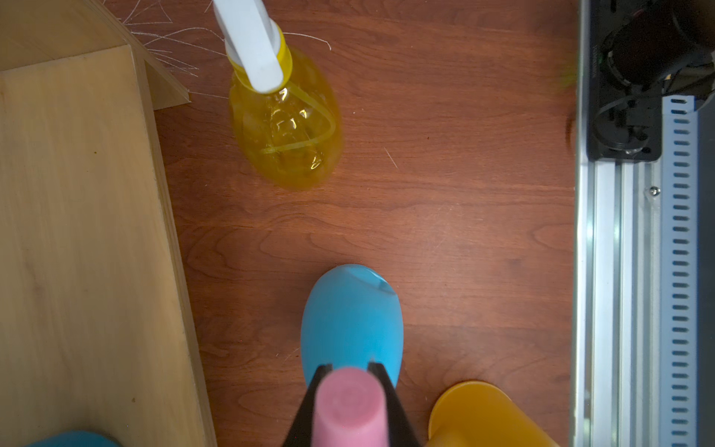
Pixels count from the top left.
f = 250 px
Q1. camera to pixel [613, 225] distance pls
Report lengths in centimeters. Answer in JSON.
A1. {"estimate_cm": 27.0}

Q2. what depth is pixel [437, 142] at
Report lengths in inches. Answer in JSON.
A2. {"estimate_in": 10.8}

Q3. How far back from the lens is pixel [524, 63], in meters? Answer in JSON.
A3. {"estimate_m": 0.280}

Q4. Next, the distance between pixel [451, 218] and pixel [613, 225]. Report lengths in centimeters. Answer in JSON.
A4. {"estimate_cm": 17.5}

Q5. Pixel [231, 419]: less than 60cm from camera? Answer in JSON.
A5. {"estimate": true}

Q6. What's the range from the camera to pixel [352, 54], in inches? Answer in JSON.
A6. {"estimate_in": 10.8}

